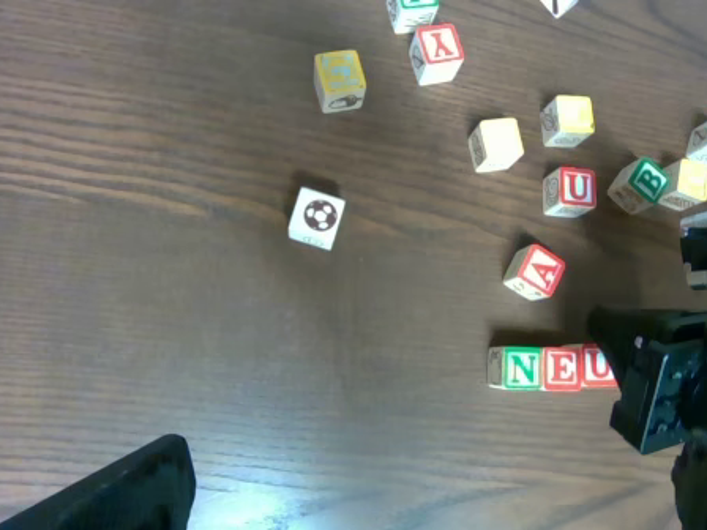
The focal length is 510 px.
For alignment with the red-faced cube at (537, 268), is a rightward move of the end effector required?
yes
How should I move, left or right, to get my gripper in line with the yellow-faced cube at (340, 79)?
Confirmed: left.
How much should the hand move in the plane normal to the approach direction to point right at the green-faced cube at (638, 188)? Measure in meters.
Shift 0.164m right and 0.037m down.
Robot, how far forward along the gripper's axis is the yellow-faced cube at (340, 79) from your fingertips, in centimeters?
31.1cm or so.
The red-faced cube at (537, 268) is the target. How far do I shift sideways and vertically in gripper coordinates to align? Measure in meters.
It's 0.078m right and 0.081m down in the gripper's frame.
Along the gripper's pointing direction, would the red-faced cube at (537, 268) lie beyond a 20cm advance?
yes
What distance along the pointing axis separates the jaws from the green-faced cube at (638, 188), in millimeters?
About 325mm.
